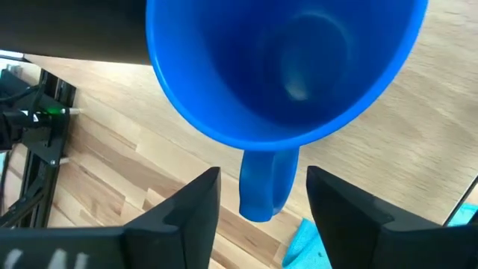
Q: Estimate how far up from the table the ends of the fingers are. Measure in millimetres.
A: The drop is 59mm.
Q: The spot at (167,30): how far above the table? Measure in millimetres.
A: Its height is 86mm.
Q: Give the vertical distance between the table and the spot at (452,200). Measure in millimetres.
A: It's 0mm up.
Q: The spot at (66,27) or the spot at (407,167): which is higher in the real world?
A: The spot at (66,27) is higher.
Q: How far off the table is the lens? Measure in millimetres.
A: It's 162mm up.
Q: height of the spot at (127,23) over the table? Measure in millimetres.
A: It's 80mm up.
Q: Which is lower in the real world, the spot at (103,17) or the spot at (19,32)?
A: It's the spot at (103,17).
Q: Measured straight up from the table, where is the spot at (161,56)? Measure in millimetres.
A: It's 90mm up.
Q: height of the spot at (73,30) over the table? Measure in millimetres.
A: Its height is 101mm.
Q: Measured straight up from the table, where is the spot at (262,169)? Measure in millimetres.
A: It's 71mm up.
